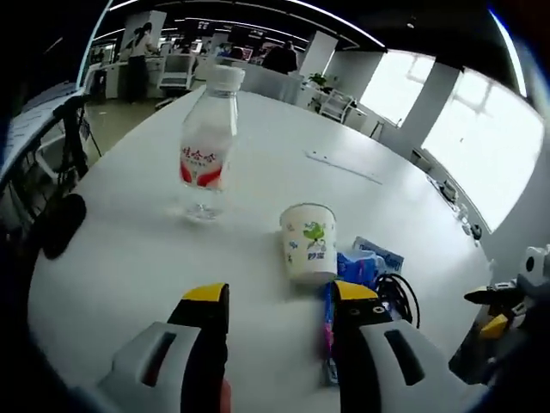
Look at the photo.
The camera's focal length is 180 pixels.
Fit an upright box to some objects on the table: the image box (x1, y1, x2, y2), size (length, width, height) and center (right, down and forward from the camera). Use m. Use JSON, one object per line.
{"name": "white paper cup", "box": [280, 203, 337, 284], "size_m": [0.078, 0.055, 0.062], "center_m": [0.032, 0.048, 0.198]}

